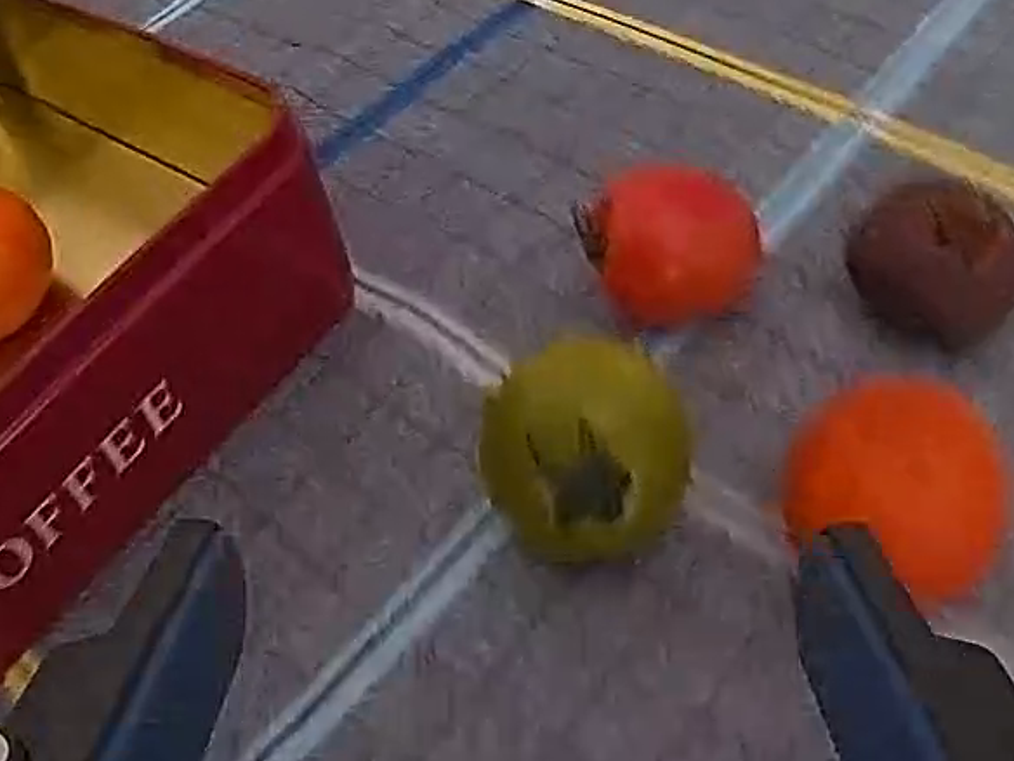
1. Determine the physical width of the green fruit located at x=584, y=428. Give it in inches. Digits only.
1.4
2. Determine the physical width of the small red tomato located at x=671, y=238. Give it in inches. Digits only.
1.3
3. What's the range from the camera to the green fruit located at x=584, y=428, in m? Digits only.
0.164
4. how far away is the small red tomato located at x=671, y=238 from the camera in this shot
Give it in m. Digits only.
0.202
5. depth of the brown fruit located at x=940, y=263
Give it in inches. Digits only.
7.7
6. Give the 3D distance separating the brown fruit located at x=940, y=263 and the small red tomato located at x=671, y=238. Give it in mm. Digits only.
53
